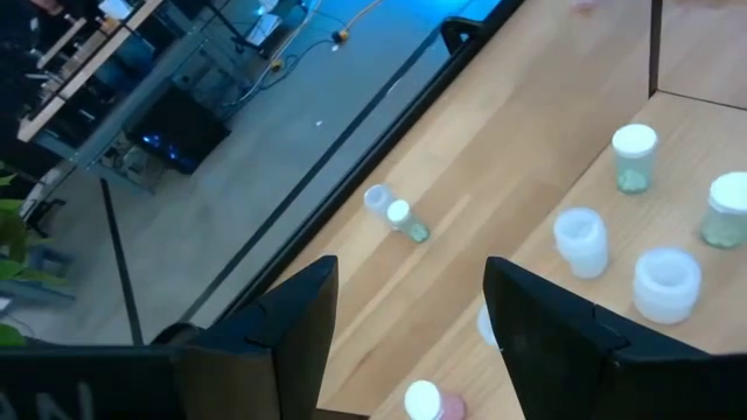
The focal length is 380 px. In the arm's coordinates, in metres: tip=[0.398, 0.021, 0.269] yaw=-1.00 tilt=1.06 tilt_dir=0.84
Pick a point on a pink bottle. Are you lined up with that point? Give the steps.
Pink bottle: pixel (426, 401)
Going straight down, the gripper lands at: (536, 418)
Gap right in the picture ≈ -0.059 m
Gap up in the picture ≈ 0.001 m
Picture right, in the arm's axes = (cos(yaw), sin(yaw)) = (cos(-1.00), sin(-1.00)) = (0.540, -0.841)
Picture up, in the arm's axes = (-sin(yaw), cos(yaw)) = (0.841, 0.540)
Move = gap right × picture right + gap up × picture up = -0.059 × (0.540, -0.841) + 0.001 × (0.841, 0.540) = (-0.031, 0.050) m
Goal = tip + move = (0.398, 0.021) + (-0.031, 0.050) = (0.367, 0.071) m
Length of the move = √((-0.031)² + 0.050²) = 0.059 m
Lined up (within 0.02 m)? 0.059 ≥ 0.02, so no
